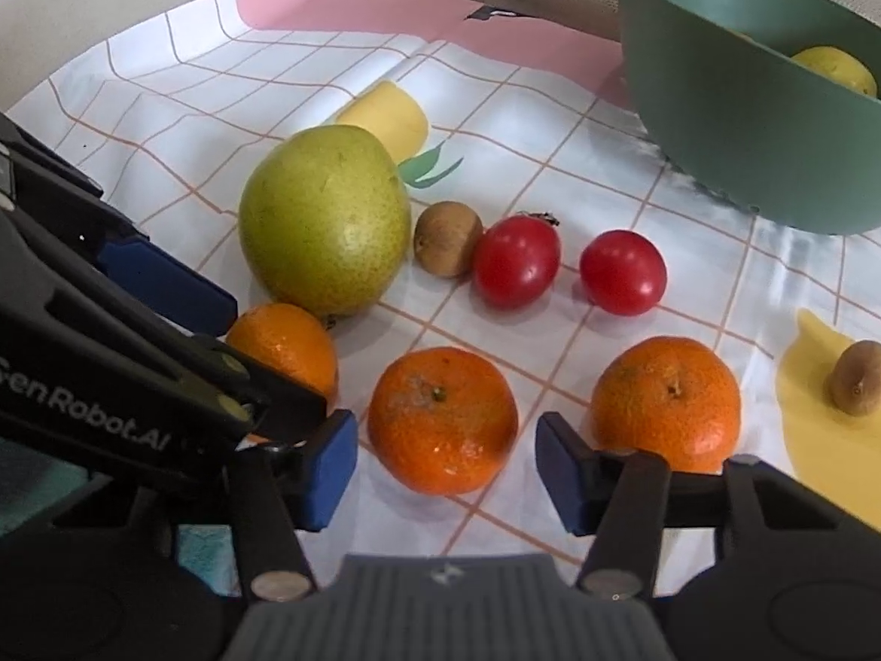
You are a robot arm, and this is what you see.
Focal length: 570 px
Query: I need the green bowl seen at column 797, row 148 at the yellow fruit seen at column 387, row 111. Do I move it left or right in the picture? Return JSON.
Result: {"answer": "left"}
Query: Someone wants to drag the green bowl seen at column 797, row 148 to the large yellow-green fruit seen at column 324, row 209. Do they drag it right or left in the picture? Return JSON.
Result: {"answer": "left"}
Query: Is the large yellow-green fruit seen at column 324, row 209 over 4 centimetres wide? Return JSON.
Result: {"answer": true}
Query: In camera depth, does carrying the yellow fruit seen at column 387, row 111 to the green bowl seen at column 797, row 148 take it farther from the lens or closer to the lens? Return JSON.
Result: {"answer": "closer"}
Query: If the large yellow-green fruit seen at column 324, row 209 is the reference, is the yellow fruit seen at column 387, row 111 closer to the camera or farther away? Return JSON.
Result: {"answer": "farther"}
